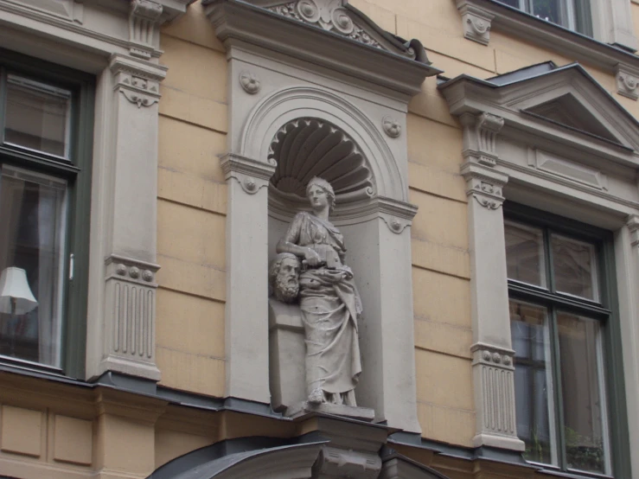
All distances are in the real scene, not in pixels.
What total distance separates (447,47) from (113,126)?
362 cm

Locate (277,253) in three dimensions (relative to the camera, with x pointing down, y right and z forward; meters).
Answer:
(0.11, -0.31, 11.94)

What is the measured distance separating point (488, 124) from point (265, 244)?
2.66 m

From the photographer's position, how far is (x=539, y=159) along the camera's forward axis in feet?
44.5

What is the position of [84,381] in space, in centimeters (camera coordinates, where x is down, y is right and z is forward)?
(95, -156, 1050)

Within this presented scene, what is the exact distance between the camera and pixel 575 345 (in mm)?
13609

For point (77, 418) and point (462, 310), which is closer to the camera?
point (77, 418)

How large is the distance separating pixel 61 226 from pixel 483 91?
4012 millimetres

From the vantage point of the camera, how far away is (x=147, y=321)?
10.7m

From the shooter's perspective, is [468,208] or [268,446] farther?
[468,208]

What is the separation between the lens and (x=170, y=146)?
11.4m

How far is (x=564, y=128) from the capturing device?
1370cm

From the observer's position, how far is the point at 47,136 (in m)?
11.2

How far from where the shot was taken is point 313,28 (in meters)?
12.3

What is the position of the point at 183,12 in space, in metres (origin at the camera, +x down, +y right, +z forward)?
(-1.68, -1.01, 11.73)

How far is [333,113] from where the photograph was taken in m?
12.4

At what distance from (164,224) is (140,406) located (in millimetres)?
1473

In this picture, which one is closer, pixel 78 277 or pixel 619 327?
pixel 78 277

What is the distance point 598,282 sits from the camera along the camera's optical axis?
14000 millimetres

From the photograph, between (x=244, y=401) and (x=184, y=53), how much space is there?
272 cm

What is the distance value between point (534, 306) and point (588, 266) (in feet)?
2.86
